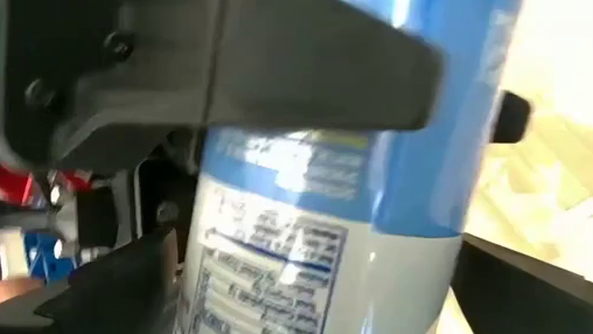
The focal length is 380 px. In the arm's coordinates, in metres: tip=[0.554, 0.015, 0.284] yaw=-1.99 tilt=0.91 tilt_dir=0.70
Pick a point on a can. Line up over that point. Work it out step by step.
Can: pixel (329, 209)
Spot straight below the gripper: (564, 198)
Error right in the image ≈ 0.031 m (as if seen from straight overhead; perspective puts the point's pixel left of the landing spot)
Error up in the image ≈ 0.013 m (as if seen from straight overhead; perspective puts the point's pixel below the landing spot)
Image right, in the arm's axes = (cos(yaw), sin(yaw)) = (cos(-1.99), sin(-1.99)) = (-0.407, -0.913)
Image up, in the arm's axes = (-sin(yaw), cos(yaw)) = (0.913, -0.407)
Move = error right × image right + error up × image up = 0.031 × (-0.407, -0.913) + 0.013 × (0.913, -0.407) = (-0.001, -0.034) m
Goal = tip + move = (0.554, 0.015) + (-0.001, -0.034) = (0.553, -0.019) m
Length of the move = √((-0.001)² + (-0.034)²) = 0.034 m
Already lined up (within 0.02 m)? 0.034 ≥ 0.02, so no
